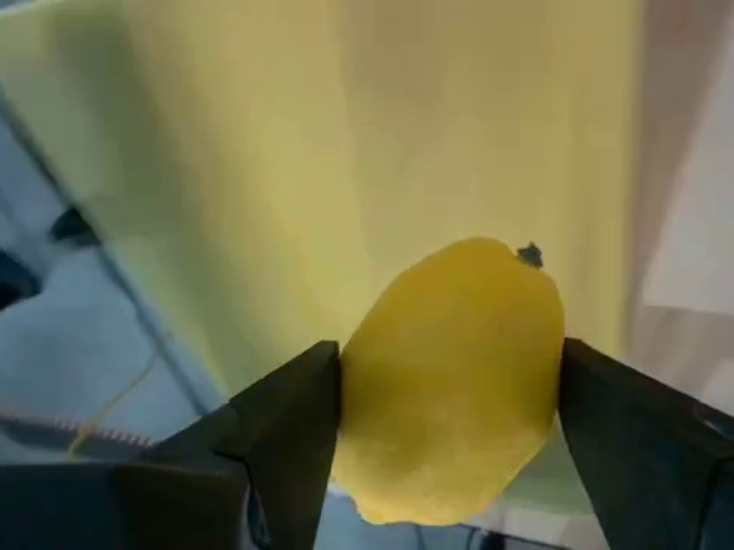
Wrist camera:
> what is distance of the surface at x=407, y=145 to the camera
21 centimetres
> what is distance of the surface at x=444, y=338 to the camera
9 centimetres
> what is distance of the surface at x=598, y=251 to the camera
21 centimetres
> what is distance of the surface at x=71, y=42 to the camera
17 centimetres
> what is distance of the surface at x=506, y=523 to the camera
41 centimetres
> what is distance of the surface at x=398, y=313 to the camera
10 centimetres
